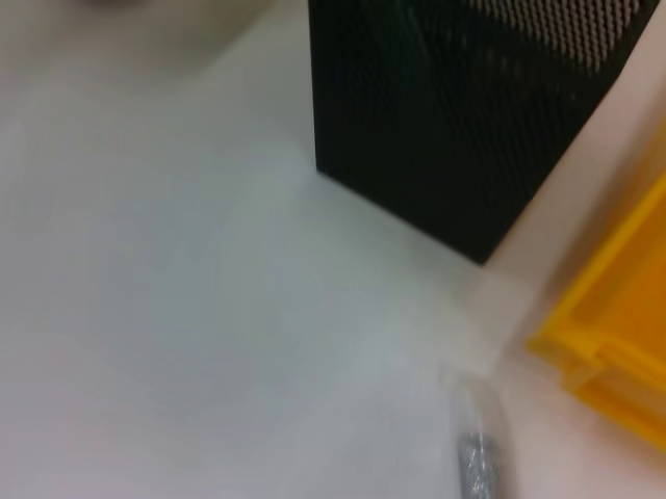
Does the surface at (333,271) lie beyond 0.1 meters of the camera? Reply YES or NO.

YES.

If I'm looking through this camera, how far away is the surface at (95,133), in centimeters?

Approx. 24.3 centimeters.

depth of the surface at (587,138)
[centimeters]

Approx. 24.5 centimeters.

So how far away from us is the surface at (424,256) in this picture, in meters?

Approx. 0.228 meters.

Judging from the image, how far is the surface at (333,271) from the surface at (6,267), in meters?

Approx. 0.115 meters.

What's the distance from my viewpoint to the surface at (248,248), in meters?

Approx. 0.228 meters.

